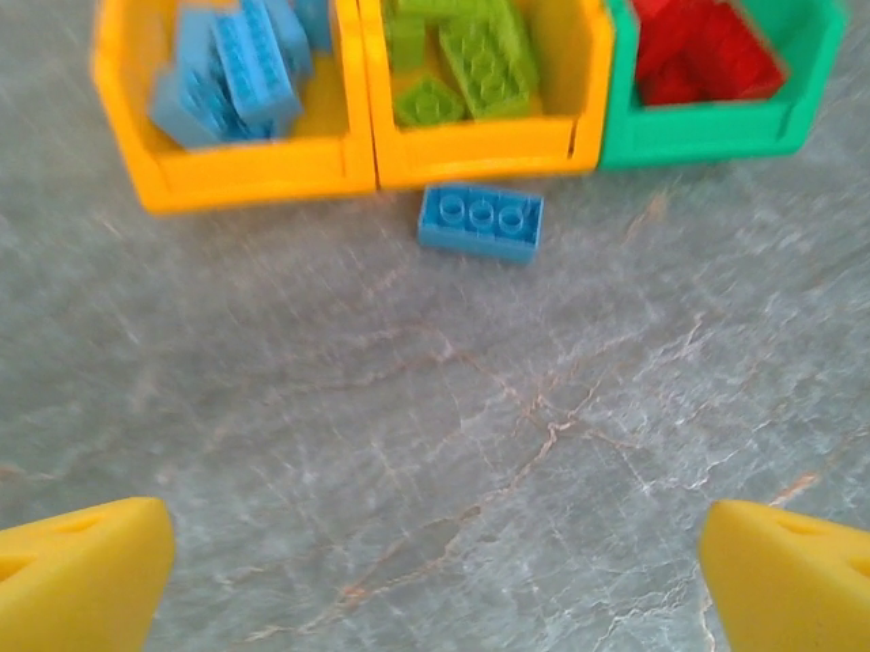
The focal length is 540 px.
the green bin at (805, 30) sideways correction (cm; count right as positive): 20
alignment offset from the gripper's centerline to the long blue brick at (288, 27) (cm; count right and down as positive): [-9, -9]
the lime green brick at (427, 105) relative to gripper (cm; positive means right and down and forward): [-1, -5, 26]
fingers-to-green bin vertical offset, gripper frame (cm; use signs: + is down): -9
